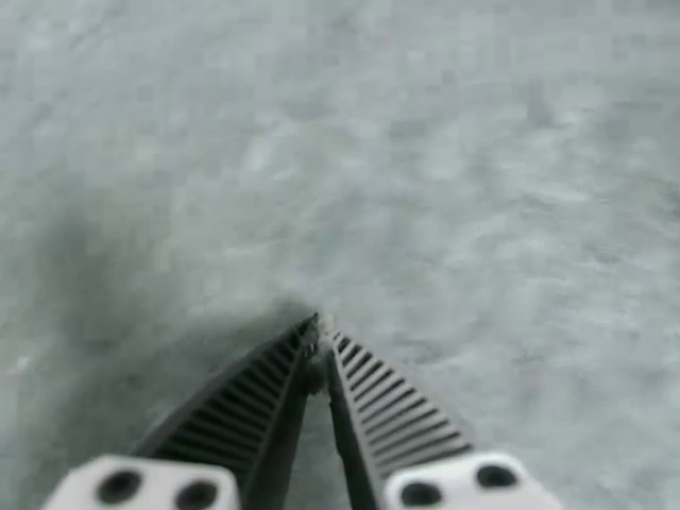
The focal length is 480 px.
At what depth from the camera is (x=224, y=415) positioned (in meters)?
0.092

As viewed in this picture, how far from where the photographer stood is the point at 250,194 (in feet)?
0.452

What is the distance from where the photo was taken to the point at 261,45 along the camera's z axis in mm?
142

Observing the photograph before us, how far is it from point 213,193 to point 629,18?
0.399 ft

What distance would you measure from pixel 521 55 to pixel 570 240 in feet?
0.167

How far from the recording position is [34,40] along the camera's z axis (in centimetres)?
15.5

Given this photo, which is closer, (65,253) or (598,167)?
(598,167)

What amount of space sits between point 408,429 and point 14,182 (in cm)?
14.2

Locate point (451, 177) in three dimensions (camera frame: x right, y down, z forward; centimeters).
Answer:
(3.0, -2.1, 12.9)

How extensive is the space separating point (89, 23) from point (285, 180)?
84mm

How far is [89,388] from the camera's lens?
0.462 ft

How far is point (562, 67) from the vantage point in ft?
0.414

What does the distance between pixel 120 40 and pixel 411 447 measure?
0.476ft

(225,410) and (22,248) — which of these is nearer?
(225,410)

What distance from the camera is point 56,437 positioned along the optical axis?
0.141 meters

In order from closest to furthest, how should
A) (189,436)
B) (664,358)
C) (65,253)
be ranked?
(189,436), (664,358), (65,253)

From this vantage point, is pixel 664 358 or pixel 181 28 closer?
pixel 664 358

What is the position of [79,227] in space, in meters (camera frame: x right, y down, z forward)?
(-0.079, -0.008, 0.146)

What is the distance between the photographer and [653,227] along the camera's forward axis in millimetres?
119

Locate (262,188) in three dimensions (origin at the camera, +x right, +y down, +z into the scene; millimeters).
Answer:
(-22, -19, 137)

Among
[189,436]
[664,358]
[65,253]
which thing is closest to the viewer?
[189,436]

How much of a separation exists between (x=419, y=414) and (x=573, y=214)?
2.68 inches

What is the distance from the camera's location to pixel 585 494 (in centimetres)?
11.6
